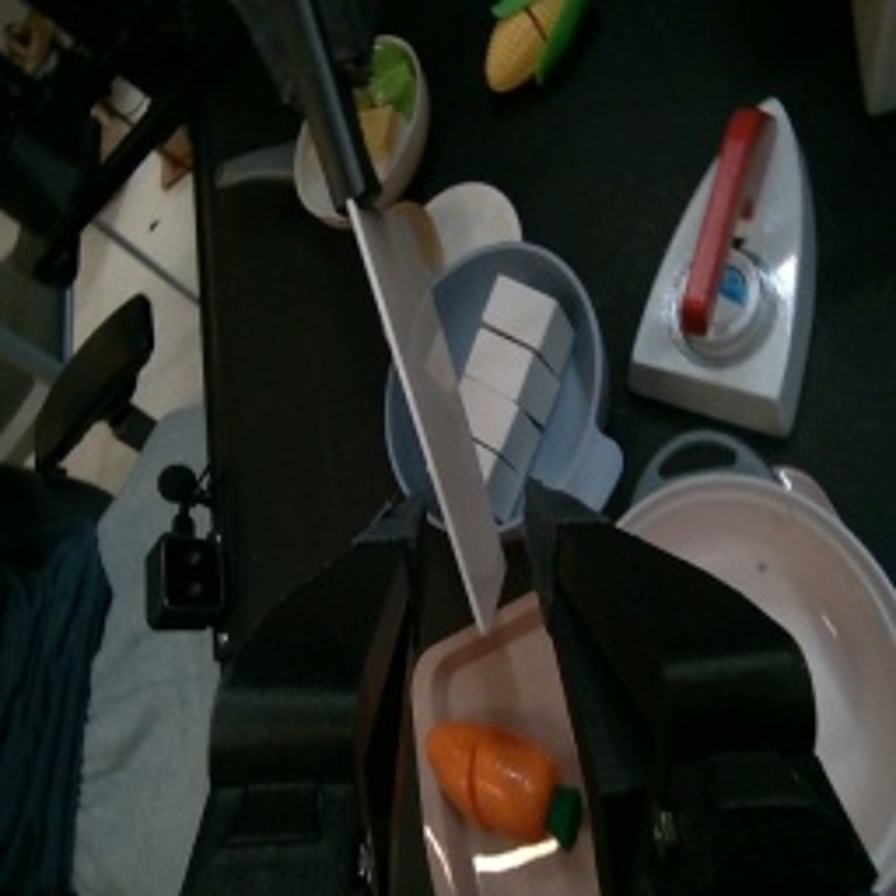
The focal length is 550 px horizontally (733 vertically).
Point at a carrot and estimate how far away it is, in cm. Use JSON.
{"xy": [488, 771], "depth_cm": 25.1}
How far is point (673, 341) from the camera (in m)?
0.253
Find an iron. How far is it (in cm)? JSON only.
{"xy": [719, 246], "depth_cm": 21.1}
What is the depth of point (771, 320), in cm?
23.0
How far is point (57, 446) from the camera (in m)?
0.599
